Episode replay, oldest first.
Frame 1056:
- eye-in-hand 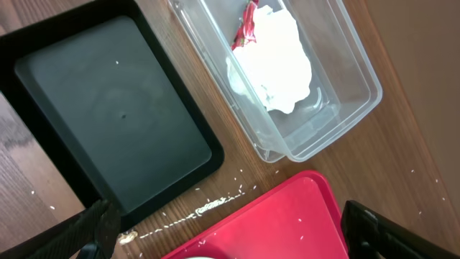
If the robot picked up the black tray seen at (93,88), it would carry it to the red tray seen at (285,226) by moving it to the right in the frame.
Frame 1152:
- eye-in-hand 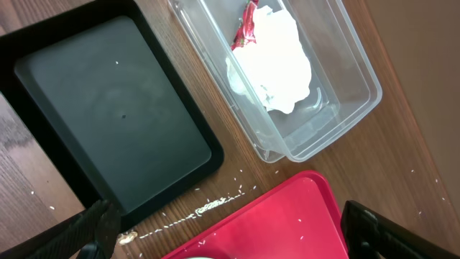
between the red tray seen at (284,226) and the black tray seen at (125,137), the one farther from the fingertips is the red tray.
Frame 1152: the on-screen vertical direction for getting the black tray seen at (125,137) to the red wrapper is up
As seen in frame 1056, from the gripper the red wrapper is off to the right.
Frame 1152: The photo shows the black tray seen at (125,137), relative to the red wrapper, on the left.
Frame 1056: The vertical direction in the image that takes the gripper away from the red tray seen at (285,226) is up.
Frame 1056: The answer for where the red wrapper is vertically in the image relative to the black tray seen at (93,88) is up.
